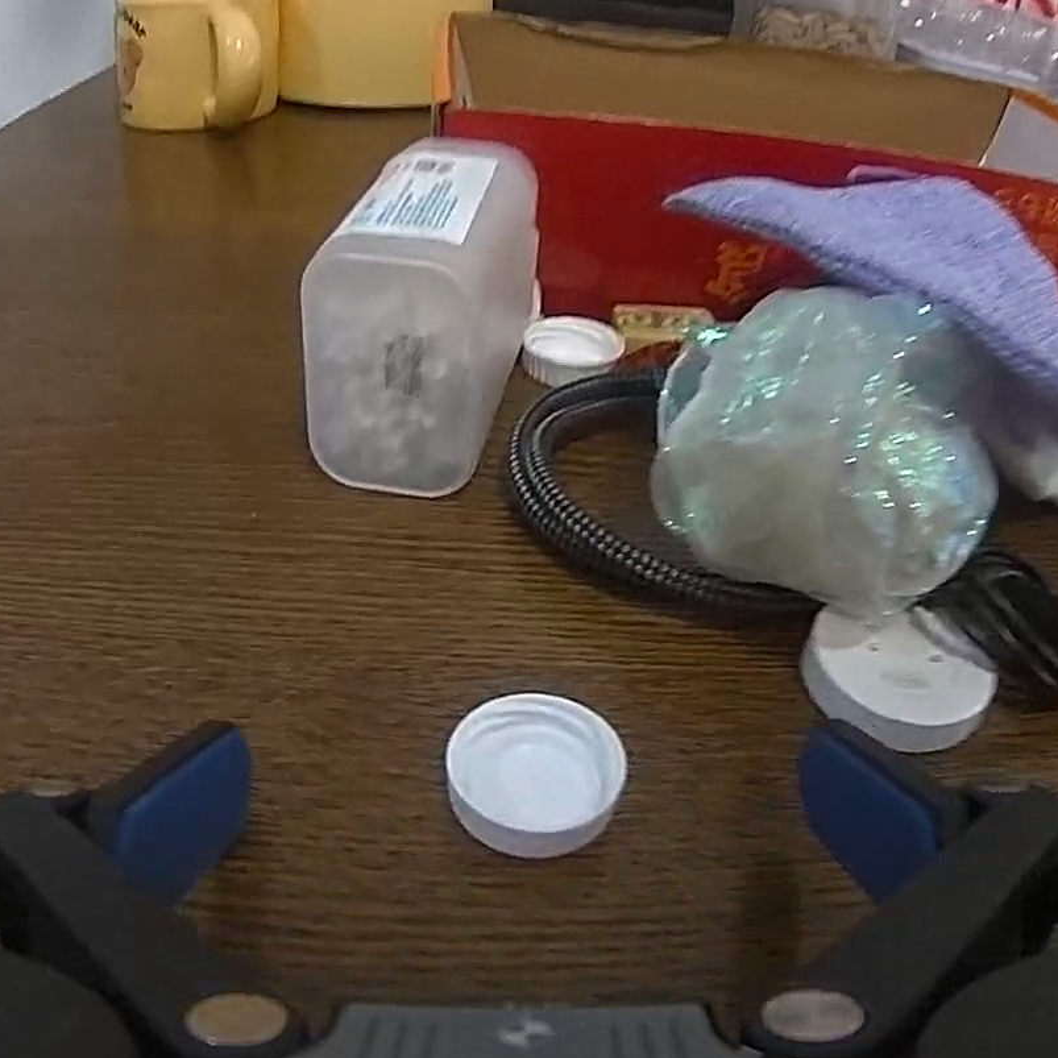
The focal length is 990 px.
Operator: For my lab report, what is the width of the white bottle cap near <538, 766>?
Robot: 30 millimeters
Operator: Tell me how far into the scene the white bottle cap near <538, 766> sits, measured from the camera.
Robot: 161 millimeters
